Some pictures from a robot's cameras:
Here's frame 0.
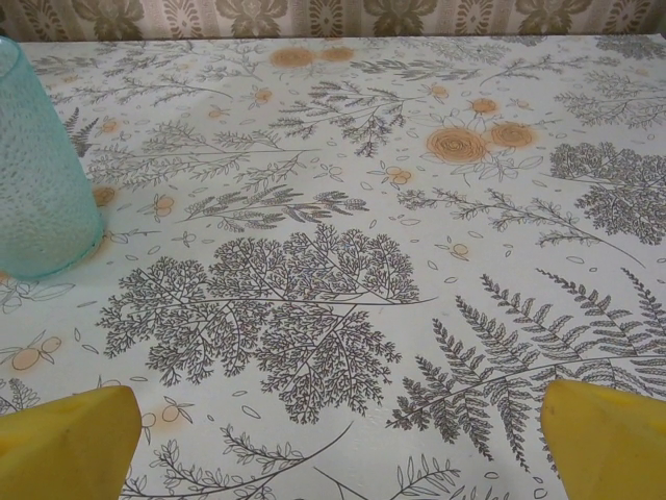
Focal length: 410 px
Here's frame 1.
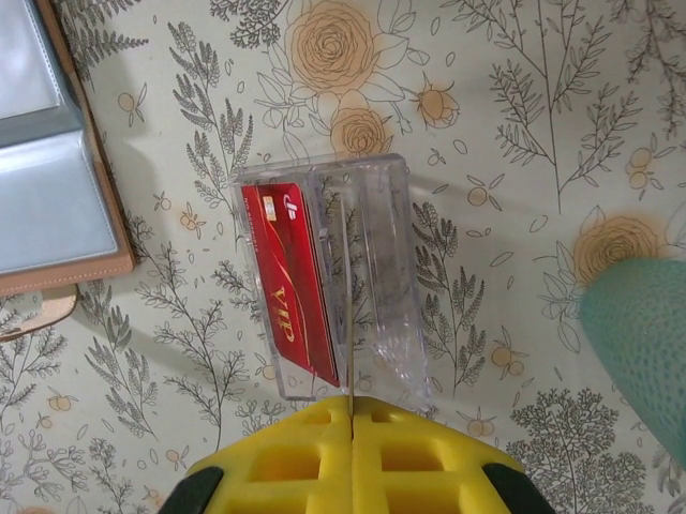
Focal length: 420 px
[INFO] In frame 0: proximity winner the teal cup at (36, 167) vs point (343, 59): teal cup at (36, 167)
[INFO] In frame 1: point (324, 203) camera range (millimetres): 210
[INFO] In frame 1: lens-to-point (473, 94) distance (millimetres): 193
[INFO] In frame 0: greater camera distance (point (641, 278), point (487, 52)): point (487, 52)
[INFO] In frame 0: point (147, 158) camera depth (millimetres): 276
